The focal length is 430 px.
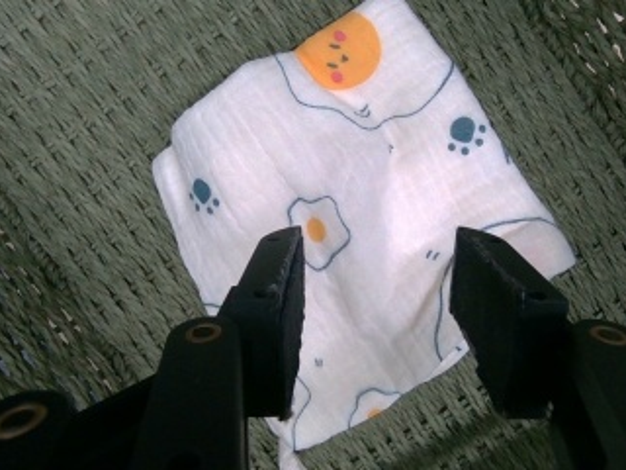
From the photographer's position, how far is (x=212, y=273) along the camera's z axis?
19.2cm

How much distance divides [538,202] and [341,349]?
10.5 centimetres

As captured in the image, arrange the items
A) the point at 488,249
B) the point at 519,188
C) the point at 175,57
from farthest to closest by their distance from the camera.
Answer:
the point at 175,57
the point at 519,188
the point at 488,249

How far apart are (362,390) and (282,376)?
0.408ft

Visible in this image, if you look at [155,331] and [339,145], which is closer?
[339,145]

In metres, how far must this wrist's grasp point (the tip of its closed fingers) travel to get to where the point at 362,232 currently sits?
0.066

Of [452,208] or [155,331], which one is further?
[155,331]

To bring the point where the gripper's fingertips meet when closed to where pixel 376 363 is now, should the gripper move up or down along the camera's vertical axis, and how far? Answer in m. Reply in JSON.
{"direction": "down", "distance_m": 0.049}

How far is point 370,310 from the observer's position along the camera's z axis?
0.596 feet

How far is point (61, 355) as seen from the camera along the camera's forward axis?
19.1 cm

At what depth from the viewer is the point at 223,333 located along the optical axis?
70 mm

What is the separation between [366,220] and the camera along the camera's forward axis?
0.177 meters

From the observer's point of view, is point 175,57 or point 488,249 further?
point 175,57

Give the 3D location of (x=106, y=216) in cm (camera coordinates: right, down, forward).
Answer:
(-9.8, -0.9, 20.9)

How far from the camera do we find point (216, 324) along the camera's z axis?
0.072 metres

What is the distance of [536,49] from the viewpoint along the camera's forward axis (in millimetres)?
178

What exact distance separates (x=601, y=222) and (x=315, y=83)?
0.463 ft

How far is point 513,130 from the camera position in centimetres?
18.4

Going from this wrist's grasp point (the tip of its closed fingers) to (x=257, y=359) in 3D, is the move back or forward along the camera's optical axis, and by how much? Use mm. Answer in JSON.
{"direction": "back", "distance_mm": 38}

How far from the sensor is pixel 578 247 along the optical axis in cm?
18.5

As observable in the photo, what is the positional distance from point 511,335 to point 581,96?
15.8 cm

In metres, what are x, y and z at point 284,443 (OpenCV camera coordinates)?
(-0.013, 0.101, 0.206)

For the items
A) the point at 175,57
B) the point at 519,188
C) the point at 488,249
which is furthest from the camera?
the point at 175,57

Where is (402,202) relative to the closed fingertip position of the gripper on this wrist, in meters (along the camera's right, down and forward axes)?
(0.020, -0.021, 0.063)

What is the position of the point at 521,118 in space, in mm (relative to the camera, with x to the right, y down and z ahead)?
(93, -52, 182)

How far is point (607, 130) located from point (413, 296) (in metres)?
0.113

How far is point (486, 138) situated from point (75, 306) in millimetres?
205
